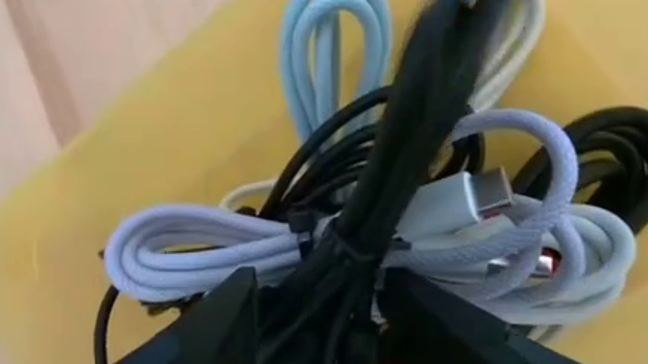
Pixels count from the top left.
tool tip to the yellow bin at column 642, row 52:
11.6 cm.
